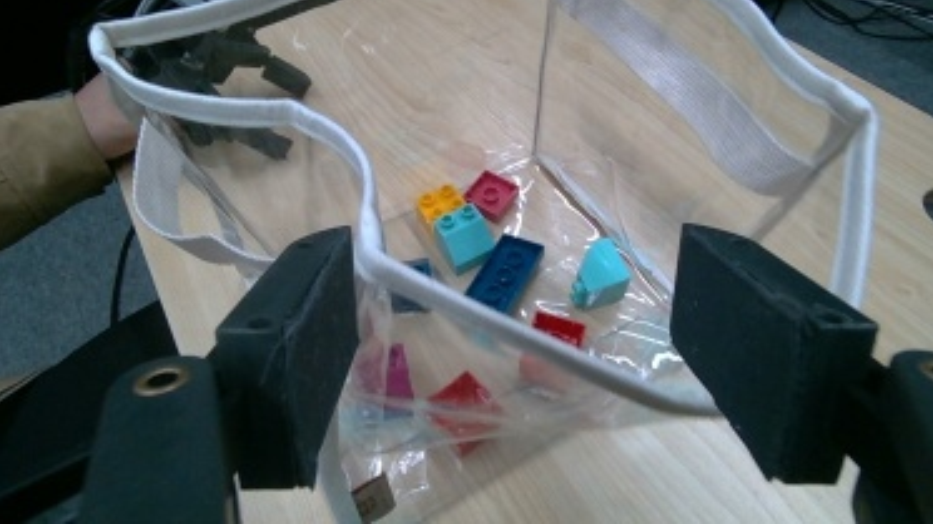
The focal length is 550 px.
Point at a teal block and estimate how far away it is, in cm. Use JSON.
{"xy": [462, 234], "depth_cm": 36.9}
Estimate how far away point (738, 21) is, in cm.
21.8
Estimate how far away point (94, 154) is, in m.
0.42
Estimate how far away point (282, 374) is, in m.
0.07
